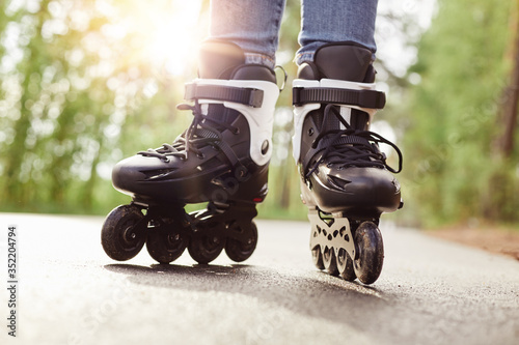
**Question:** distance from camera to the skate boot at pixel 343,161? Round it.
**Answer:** Roughly 103 centimeters.

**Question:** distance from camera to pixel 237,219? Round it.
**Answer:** Roughly 117 centimeters.

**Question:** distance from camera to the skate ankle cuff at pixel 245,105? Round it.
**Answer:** Roughly 113 centimeters.

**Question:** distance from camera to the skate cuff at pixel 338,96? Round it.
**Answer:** Roughly 109 centimeters.

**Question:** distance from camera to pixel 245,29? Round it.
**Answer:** Roughly 115 centimeters.

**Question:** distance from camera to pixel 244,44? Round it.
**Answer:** Roughly 116 centimeters.

